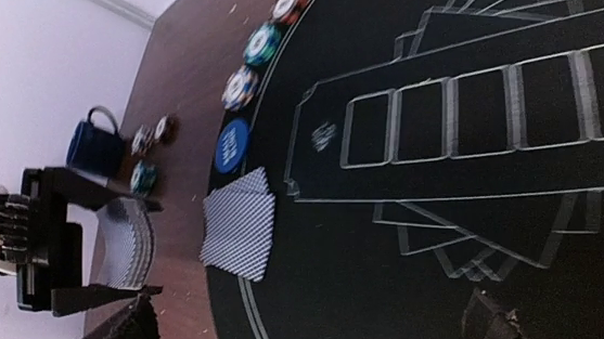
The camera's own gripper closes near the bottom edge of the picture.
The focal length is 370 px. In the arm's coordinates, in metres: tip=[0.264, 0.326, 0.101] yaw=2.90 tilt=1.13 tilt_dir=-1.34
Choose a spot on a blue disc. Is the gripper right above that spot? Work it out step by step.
Blue disc: pixel (233, 140)
Where the gripper would land: (447, 311)
Offset right in the image ≈ -0.165 m
Offset up in the image ≈ 0.149 m
Image right, in the arm's axes = (cos(yaw), sin(yaw)) = (cos(2.90), sin(2.90)) = (-0.971, 0.239)
Image up, in the arm's axes = (-sin(yaw), cos(yaw)) = (-0.239, -0.971)
Move = offset right × image right + offset up × image up = -0.165 × (-0.971, 0.239) + 0.149 × (-0.239, -0.971) = (0.125, -0.184) m
Goal = tip + move = (0.264, 0.326) + (0.125, -0.184) = (0.389, 0.142) m
Distance to move = √(0.125² + (-0.184)²) = 0.222 m
Lined up (within 0.02 m)? 0.222 ≥ 0.02, so no
